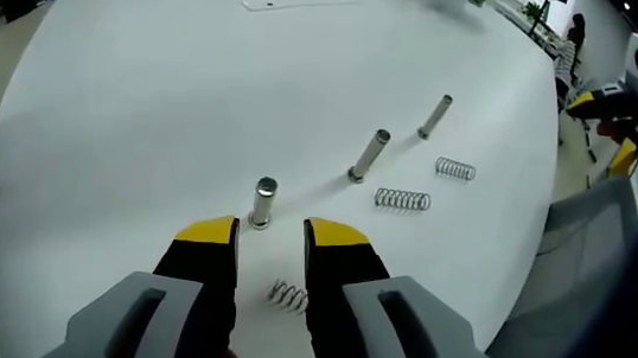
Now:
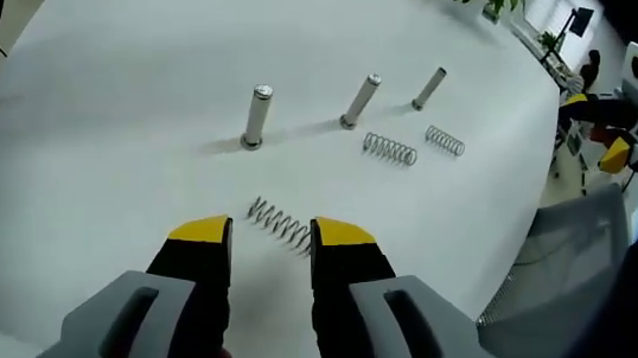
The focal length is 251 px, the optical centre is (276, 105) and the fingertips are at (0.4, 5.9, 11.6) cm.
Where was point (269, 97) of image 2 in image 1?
[273, 195]
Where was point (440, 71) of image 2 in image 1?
[445, 99]
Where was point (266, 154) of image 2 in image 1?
[277, 231]
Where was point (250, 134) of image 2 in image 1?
[258, 215]
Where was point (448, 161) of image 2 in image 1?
[460, 189]
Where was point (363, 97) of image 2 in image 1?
[372, 153]
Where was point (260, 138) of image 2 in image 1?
[268, 216]
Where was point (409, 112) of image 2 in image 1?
[416, 143]
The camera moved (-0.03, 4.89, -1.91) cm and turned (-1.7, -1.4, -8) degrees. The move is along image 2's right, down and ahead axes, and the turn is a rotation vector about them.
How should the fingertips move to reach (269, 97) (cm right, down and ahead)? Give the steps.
In image 1: (273, 195)
Lens distortion: small
With the camera's turn undone = (273, 195) rotated by (1.7, 1.4, 8) degrees = (267, 186)
Disparity in y = 186 − 97 = 89 px
Pixels from centre = 186 − 105 = 81 px
Depth = (focal length × move down − pixels from centre × move ahead) / disparity = (251 × 4.89 − 81 × (-1.91)) / 89 = (1227.39 − (-154.71)) / 89 = 1382.1 / 89 = 15.5 cm
Right of the camera = (x − centre x) × depth / focal length = (269 − 276) × 15.5 / 251 = -0.4 cm
Down from the camera = (y − centre y) × depth / focal length = (97 − 105) × 15.5 / 251 = -0.5 cm
From the fingertips = (right, down, depth) − fingertips = (-0.4, -0.5, 15.5) − (0.4, 5.9, 11.6) = (-0.8, -6.4, 3.9) cm
Between the fingers? no
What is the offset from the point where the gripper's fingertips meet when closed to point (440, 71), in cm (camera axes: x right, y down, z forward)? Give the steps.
In image 1: (445, 99)
Lens distortion: too large to triangulate
Depth ≈ 22.8 cm
Right of the camera ≈ 17.8 cm
Down from the camera ≈ -3.7 cm
From the fingertips = (right, down, depth) − fingertips = (17.8, -3.7, 22.8) − (0.4, 5.9, 11.6) = (17.4, -9.6, 11.2) cm
Between the fingers? no
